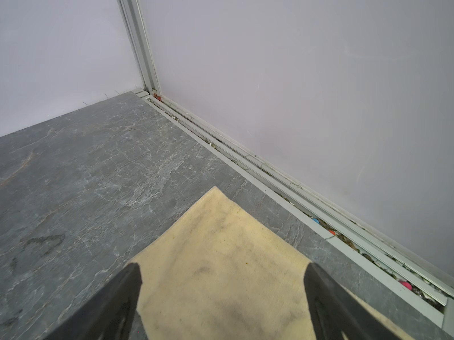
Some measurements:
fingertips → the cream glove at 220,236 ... 4 inches
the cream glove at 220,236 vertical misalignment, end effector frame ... down 3 inches
